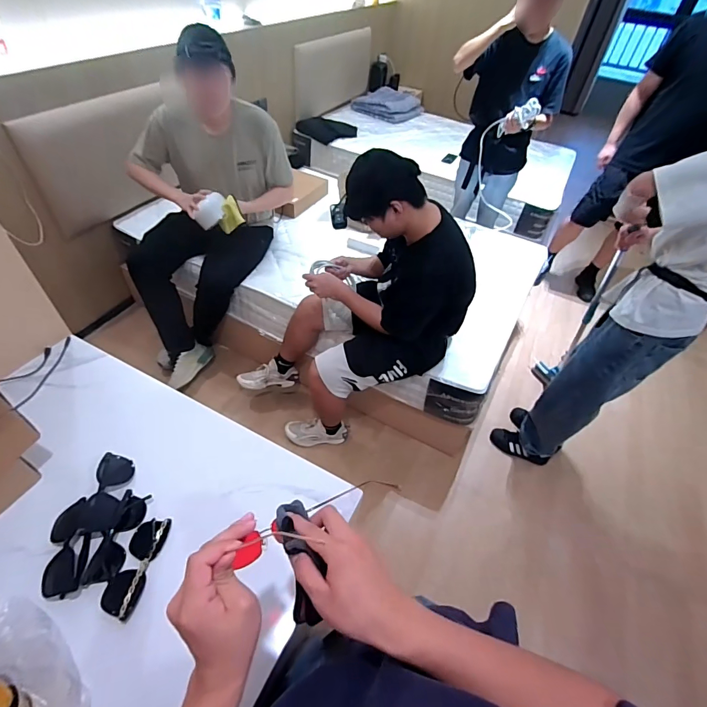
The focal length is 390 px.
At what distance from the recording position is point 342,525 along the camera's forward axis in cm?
43.8

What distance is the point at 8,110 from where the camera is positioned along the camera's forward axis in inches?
55.95

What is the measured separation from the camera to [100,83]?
1648 mm

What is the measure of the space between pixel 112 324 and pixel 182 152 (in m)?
1.03

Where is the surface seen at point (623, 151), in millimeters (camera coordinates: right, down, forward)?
(1428, -1067, 2053)

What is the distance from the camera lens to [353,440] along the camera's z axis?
6.006 ft

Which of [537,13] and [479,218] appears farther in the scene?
[479,218]

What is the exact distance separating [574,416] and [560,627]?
73.7 centimetres

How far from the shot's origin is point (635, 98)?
6.510 feet

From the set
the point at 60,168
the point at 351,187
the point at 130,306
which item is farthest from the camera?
the point at 130,306

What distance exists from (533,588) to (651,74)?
2425 millimetres

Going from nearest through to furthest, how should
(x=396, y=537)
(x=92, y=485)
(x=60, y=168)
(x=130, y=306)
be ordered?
1. (x=92, y=485)
2. (x=396, y=537)
3. (x=60, y=168)
4. (x=130, y=306)

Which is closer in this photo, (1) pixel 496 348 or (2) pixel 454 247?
(2) pixel 454 247

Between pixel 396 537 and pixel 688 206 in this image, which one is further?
pixel 396 537

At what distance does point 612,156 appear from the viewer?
2.11m

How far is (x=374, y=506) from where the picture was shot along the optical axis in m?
1.61

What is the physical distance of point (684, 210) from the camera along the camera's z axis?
34.46 inches

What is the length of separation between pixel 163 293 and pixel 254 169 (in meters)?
0.73

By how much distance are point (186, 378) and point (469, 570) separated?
147.6cm

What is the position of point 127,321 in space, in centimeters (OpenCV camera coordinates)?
(-123.7, -17.7, 212.6)

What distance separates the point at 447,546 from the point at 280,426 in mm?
858

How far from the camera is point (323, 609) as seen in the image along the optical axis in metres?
0.38

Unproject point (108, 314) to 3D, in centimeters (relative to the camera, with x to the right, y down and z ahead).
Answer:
(-134.5, -21.5, 213.3)
